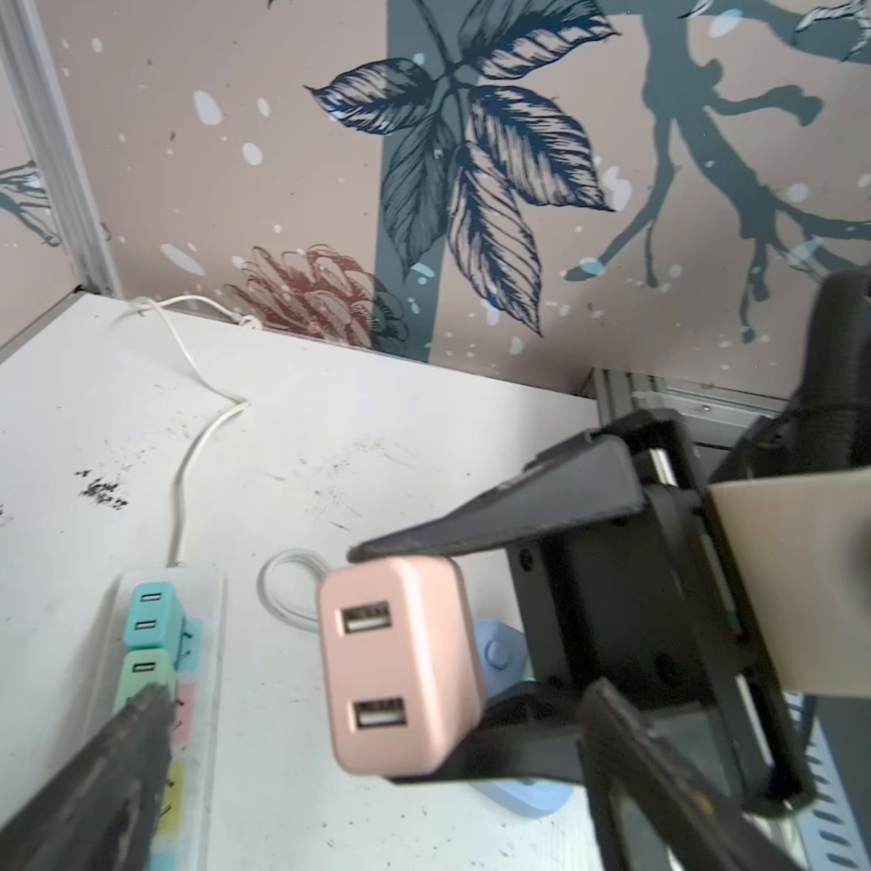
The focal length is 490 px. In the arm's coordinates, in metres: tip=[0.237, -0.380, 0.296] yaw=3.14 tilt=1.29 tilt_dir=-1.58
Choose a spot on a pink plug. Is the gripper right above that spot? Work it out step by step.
Pink plug: pixel (398, 672)
Spot straight below the gripper: (364, 735)
Offset right in the image ≈ 0.007 m
Offset up in the image ≈ 0.008 m
Image right, in the arm's axes = (cos(yaw), sin(yaw)) = (cos(3.14), sin(3.14)) = (-1.000, 0.002)
Image up, in the arm's axes = (-sin(yaw), cos(yaw)) = (-0.002, -1.000)
Move = offset right × image right + offset up × image up = 0.007 × (-1.000, 0.002) + 0.008 × (-0.002, -1.000) = (-0.007, -0.008) m
New position = tip + move = (0.237, -0.380) + (-0.007, -0.008) = (0.230, -0.388) m
Length of the move = √((-0.007)² + (-0.008)²) = 0.011 m
Lined up (within 0.02 m)? 0.011 < 0.02, so yes
